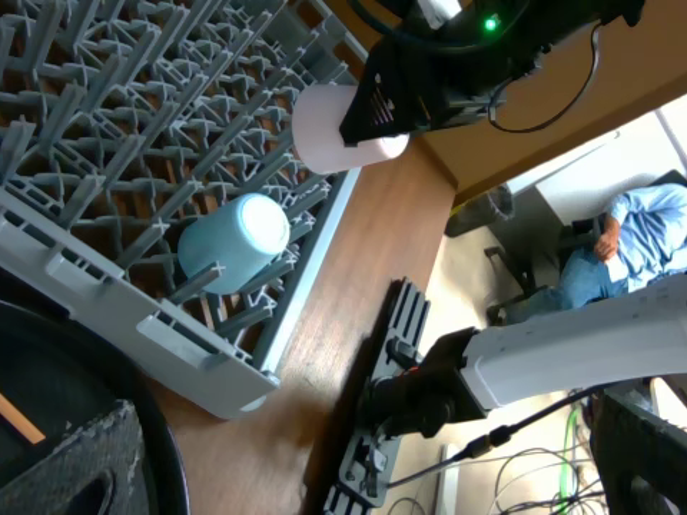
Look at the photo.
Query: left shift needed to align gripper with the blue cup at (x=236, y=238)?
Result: Yes.
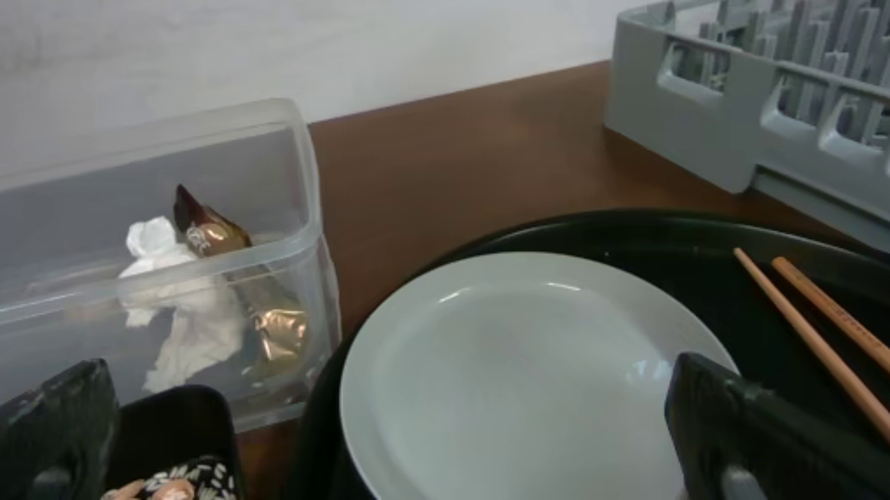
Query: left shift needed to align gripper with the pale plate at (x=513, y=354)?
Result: No.
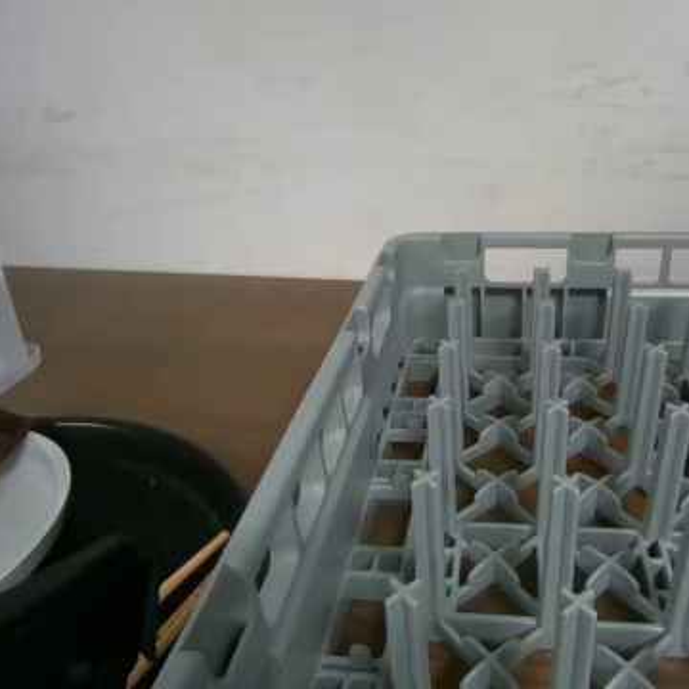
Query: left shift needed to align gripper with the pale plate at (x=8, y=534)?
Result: Yes.
